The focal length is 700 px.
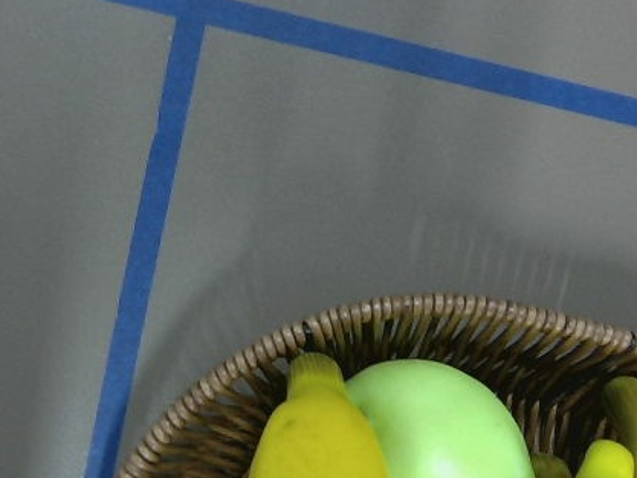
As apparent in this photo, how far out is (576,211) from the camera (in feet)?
0.864

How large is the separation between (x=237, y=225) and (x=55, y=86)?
7.6cm

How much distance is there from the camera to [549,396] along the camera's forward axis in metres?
0.239

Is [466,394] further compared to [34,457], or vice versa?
[34,457]

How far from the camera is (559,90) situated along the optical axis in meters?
0.258

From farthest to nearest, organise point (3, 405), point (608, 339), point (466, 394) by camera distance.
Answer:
point (3, 405) → point (608, 339) → point (466, 394)

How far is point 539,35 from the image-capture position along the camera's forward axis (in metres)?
0.254

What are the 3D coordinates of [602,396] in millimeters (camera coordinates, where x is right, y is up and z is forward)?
(89, -50, 229)

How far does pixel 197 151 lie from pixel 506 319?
0.370 ft

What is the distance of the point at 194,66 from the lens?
0.235m

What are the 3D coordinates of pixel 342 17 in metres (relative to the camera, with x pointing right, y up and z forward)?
(0.008, 0.075, 0.242)

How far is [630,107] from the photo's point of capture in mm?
263

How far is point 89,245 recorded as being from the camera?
23.4cm

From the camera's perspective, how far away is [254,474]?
16.6 centimetres

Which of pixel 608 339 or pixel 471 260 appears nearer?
pixel 608 339

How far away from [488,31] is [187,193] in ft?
0.389

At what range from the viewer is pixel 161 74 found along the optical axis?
0.765 ft

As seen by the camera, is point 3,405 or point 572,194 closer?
point 3,405

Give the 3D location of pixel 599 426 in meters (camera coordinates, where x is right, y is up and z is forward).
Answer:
(0.094, -0.063, 0.244)

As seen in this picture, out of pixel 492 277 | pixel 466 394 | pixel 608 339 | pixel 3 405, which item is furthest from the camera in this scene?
pixel 492 277

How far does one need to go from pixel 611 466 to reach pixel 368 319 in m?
0.073

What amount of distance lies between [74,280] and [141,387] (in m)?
0.044

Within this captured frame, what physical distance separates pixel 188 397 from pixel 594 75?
7.10 inches
